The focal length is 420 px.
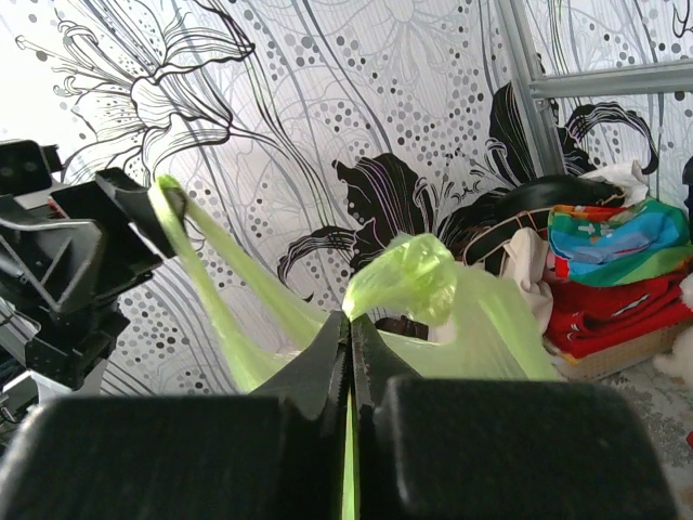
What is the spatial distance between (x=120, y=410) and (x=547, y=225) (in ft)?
2.578

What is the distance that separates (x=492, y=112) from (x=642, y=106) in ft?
0.879

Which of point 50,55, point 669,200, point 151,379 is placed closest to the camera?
point 50,55

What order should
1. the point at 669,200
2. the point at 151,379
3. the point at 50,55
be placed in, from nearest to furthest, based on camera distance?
the point at 50,55 < the point at 669,200 < the point at 151,379

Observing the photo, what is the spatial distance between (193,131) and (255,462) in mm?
760

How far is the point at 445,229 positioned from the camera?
90.8cm

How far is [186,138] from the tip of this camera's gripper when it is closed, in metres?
0.662

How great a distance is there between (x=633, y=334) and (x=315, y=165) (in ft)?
1.908

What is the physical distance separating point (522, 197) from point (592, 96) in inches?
7.85

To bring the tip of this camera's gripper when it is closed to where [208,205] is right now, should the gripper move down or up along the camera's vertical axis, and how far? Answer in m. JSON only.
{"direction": "up", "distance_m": 0.127}

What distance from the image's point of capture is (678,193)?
66.1cm

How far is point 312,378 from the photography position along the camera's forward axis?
86 mm

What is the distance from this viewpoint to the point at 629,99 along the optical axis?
2.134 ft

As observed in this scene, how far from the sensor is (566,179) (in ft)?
2.428

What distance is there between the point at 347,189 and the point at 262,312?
300 millimetres

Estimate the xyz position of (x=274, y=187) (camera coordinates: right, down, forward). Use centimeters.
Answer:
(-13.5, -14.4, 77.6)

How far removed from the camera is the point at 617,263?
65.5cm

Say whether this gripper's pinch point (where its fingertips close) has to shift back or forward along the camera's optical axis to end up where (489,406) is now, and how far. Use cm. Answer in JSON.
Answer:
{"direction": "back", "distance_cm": 11.6}

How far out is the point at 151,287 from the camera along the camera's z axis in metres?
0.774

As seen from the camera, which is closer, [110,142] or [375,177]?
[110,142]

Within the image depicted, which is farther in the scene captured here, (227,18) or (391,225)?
(391,225)

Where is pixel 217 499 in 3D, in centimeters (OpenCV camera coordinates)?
(-0.9, 1.7, 3.0)

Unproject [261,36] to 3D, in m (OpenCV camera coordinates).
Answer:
(-0.141, -0.376, 0.682)

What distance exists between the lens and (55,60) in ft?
2.040

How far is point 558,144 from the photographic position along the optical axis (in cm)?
84.8

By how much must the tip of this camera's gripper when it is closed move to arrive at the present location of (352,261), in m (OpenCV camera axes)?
(0.009, -0.027, 0.725)

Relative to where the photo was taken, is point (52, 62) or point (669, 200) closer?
point (52, 62)
